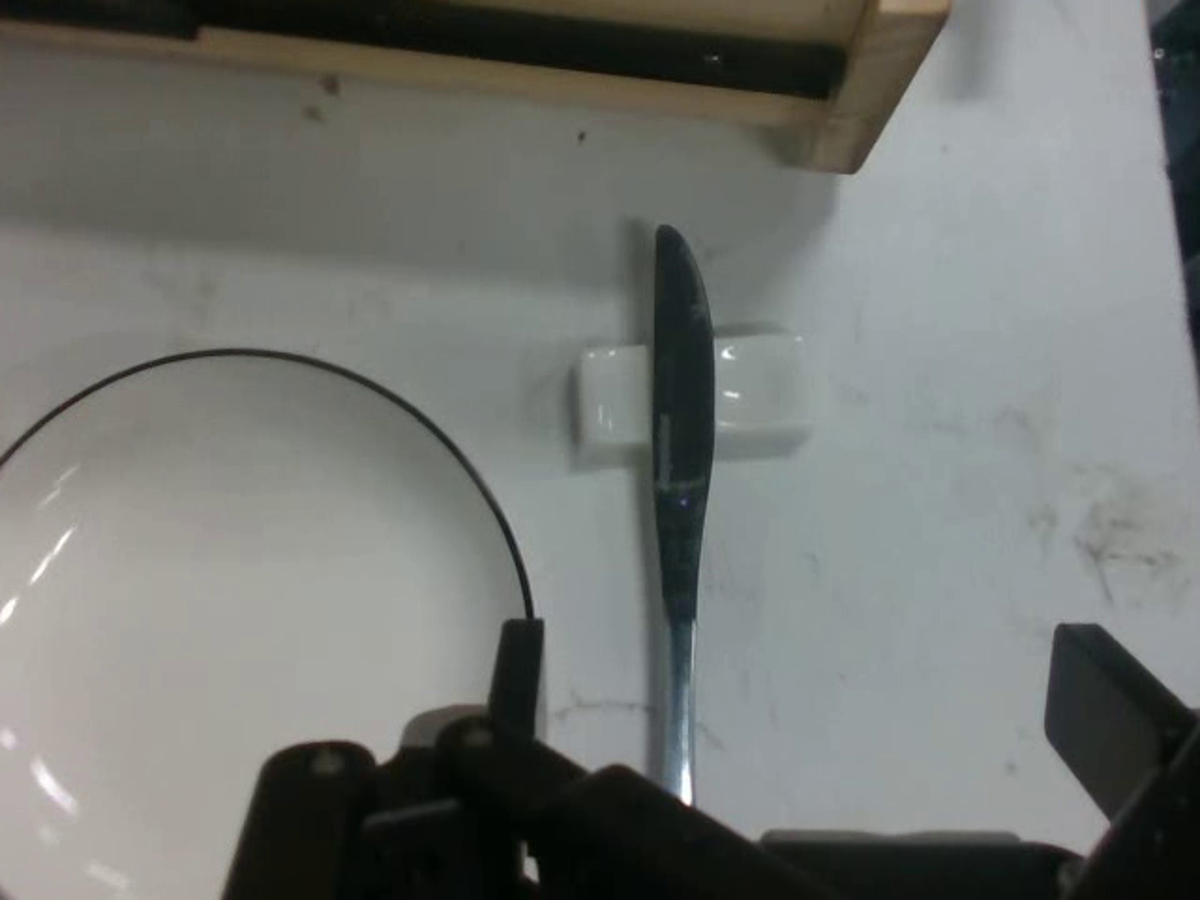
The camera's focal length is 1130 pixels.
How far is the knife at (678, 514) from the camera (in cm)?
34.6
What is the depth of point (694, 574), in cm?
34.7
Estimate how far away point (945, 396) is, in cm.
36.2
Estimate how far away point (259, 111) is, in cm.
38.2
